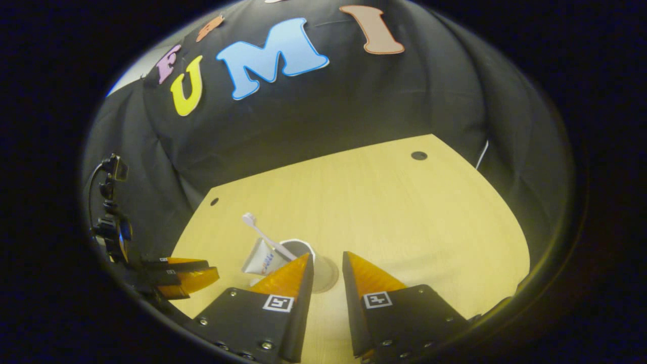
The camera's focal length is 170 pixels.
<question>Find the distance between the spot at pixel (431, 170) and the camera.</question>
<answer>14.8 inches.</answer>
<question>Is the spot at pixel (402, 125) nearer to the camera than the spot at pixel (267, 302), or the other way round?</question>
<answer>The spot at pixel (267, 302).</answer>
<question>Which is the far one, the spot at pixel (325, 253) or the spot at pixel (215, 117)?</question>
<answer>The spot at pixel (215, 117).</answer>
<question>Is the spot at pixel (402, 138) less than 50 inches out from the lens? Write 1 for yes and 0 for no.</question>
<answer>1</answer>
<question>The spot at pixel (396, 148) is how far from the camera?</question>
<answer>20.7 inches.</answer>
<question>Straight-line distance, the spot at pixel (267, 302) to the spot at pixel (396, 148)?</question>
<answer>23.2 inches.</answer>
